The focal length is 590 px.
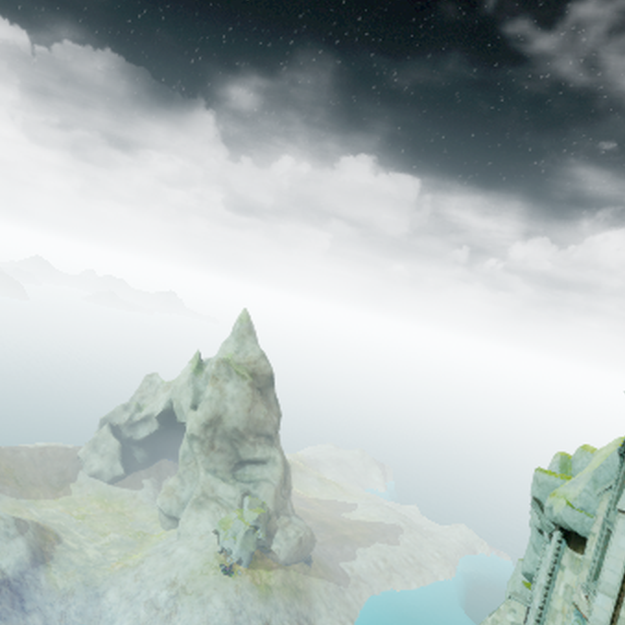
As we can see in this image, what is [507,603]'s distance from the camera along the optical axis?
39.1 metres

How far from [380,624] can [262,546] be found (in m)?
20.3

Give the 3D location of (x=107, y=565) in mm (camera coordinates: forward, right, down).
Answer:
(64256, -23421, 28690)

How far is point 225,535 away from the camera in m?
66.4

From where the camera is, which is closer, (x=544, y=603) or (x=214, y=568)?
(x=544, y=603)

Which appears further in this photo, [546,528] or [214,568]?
[214,568]

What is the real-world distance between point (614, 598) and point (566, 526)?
6.58 metres

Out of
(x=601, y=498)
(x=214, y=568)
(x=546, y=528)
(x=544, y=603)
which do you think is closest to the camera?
(x=601, y=498)

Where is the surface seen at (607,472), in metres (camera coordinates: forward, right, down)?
(32.19, 15.29, 8.53)

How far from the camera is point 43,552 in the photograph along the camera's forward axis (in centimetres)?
6143

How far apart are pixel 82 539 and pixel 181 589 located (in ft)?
54.0

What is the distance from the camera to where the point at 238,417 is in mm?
75418

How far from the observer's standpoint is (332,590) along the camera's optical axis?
244 ft

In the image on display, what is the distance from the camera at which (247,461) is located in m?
76.5

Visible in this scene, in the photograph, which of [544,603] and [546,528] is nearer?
[544,603]

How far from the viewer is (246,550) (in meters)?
65.5

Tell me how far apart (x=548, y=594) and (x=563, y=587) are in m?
1.05

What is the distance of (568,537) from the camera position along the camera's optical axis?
34.2 metres

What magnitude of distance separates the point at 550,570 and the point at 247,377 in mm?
48792

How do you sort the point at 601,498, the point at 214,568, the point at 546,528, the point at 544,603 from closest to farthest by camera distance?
the point at 601,498, the point at 544,603, the point at 546,528, the point at 214,568

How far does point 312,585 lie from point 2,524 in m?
36.7

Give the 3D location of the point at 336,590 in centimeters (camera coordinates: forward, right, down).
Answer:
(7513, 265, 3584)

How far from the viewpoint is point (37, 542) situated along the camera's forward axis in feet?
202
